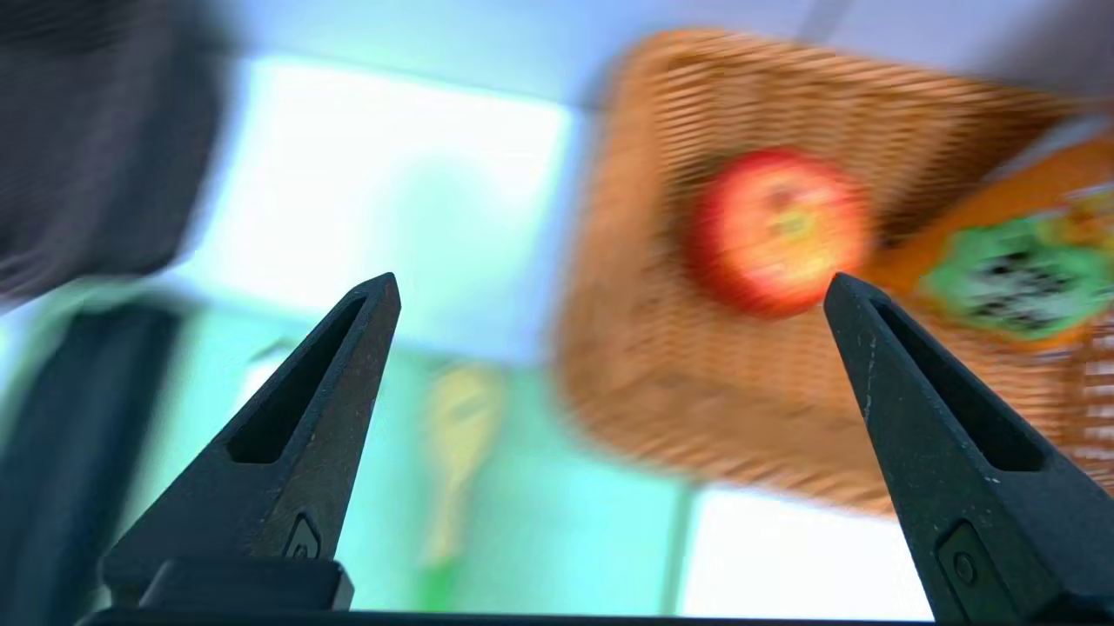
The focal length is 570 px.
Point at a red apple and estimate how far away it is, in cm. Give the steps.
Pixel: (779, 227)
Edges: (718, 298), (836, 168)
Size in pixels = √((836 - 718)² + (298 - 168)²) = 176 px
True size ≈ 8.0 cm
Distance from the camera = focal length × true size / size in pixels = 570 × 8.0 / 176 = 25.9 cm
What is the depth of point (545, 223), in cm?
34.7
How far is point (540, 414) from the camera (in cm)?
31.2
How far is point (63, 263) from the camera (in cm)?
26.2
